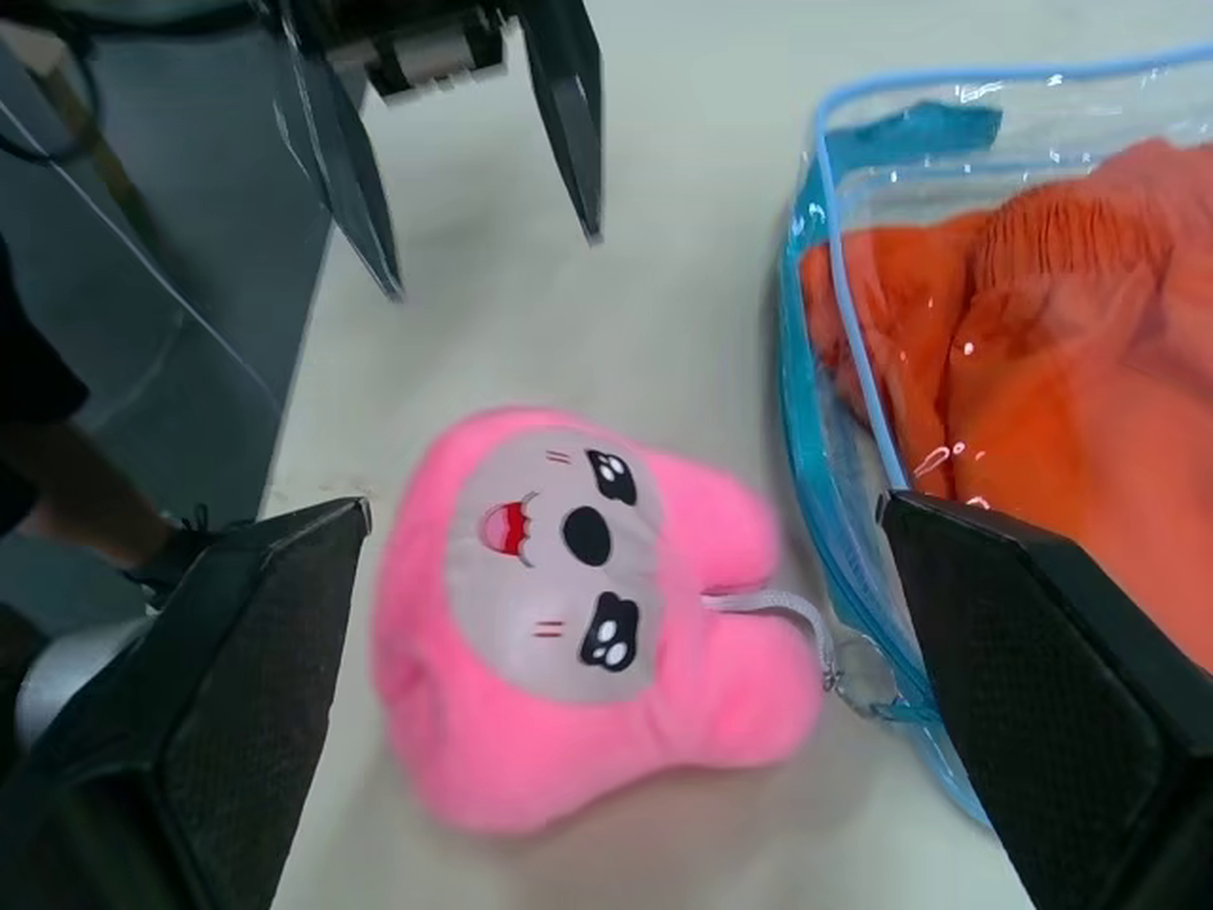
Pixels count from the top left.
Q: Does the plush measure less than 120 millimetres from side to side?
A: yes
